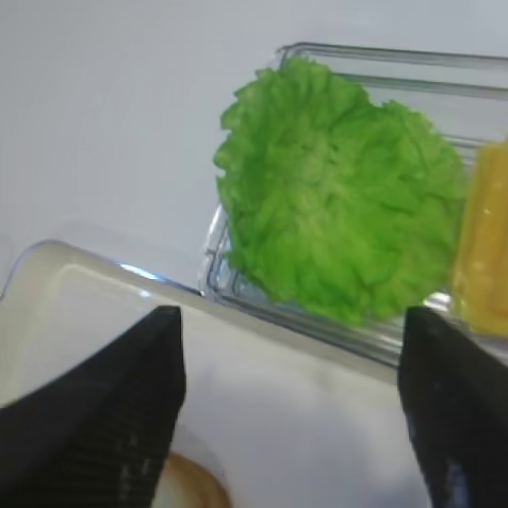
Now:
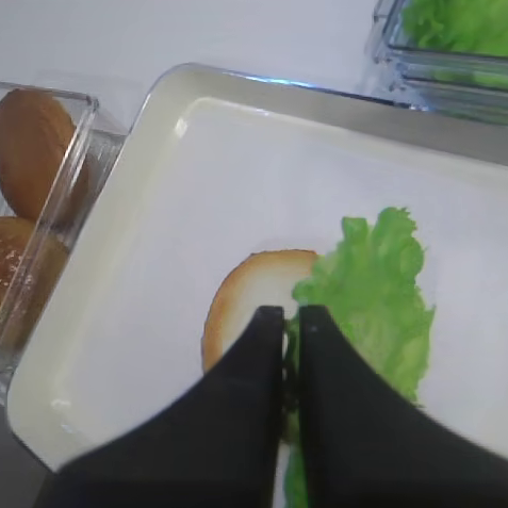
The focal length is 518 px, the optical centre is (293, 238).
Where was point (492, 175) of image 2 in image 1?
[324, 368]
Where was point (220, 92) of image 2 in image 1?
[86, 263]
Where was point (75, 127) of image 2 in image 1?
out of view
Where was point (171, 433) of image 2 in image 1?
on the gripper
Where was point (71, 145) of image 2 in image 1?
out of view
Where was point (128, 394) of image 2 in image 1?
out of view
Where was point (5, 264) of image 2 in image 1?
out of view
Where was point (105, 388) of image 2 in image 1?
out of view
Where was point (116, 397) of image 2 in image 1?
out of view
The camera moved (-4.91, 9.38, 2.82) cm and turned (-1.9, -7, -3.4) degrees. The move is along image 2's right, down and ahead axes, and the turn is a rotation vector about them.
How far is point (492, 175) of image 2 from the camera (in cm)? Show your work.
Same point in image 1: (324, 368)
Lens distortion: small
Corrected for the turn = (324, 368) rotated by (1.9, 7, 3.4) degrees = (380, 355)
Shift in y = 355 - 175 = 180 px
Pixels from centre = 355 - 238 = 117 px
Depth = (focal length · move down - pixels from centre · move ahead) / shift = (518 · 9.38 - 117 · 2.82) / 180 = (4858.84 - 329.94) / 180 = 4528.9 / 180 = 25.2 cm
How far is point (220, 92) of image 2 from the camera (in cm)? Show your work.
Same point in image 1: (86, 263)
Lens distortion: small
Corrected for the turn = (86, 263) rotated by (1.9, 7, 3.4) degrees = (156, 235)
Shift in y = 235 - 92 = 143 px
Pixels from centre = 235 - 238 = -3 px
Depth = (focal length · move down - pixels from centre · move ahead) / shift = (518 · 9.38 - (-3) · 2.82) / 143 = (4858.84 - (-8.46)) / 143 = 4867.3 / 143 = 34.0 cm
